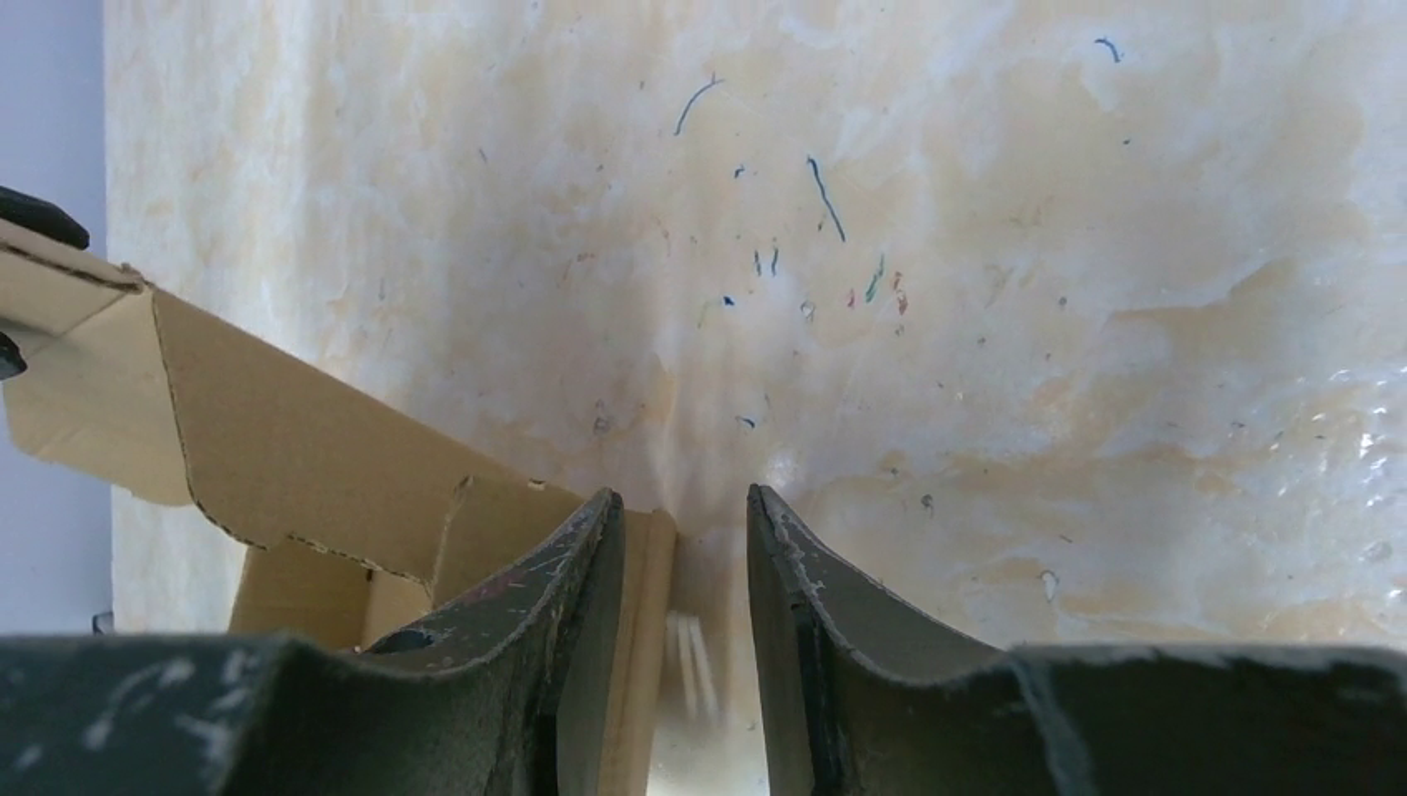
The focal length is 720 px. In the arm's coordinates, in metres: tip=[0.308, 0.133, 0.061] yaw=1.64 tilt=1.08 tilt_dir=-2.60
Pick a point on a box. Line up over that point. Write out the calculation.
Box: pixel (379, 514)
Spot straight below the gripper: (805, 487)
Offset right in the picture ≈ -0.038 m
Offset up in the picture ≈ -0.001 m
Picture right, in the arm's axes = (cos(yaw), sin(yaw)) = (cos(1.64), sin(1.64)) = (-0.069, 0.998)
Picture up, in the arm's axes = (-sin(yaw), cos(yaw)) = (-0.998, -0.069)
Move = offset right × picture right + offset up × picture up = -0.038 × (-0.069, 0.998) + (-0.001) × (-0.998, -0.069) = (0.004, -0.038) m
New position = tip + move = (0.308, 0.133) + (0.004, -0.038) = (0.312, 0.095) m
Length of the move = √(0.004² + (-0.038)²) = 0.038 m
Lined up already (within 0.02 m)? 0.038 ≥ 0.02, so no
